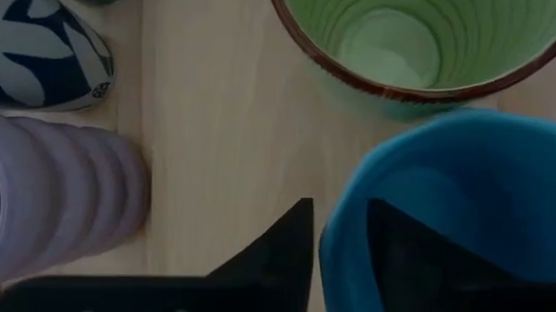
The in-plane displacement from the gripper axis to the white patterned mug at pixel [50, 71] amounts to 163 mm to the left and 38 mm up.
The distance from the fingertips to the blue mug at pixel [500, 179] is 57 mm.
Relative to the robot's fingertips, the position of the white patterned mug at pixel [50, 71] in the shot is higher.
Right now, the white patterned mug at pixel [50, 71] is 193 mm from the gripper tips.
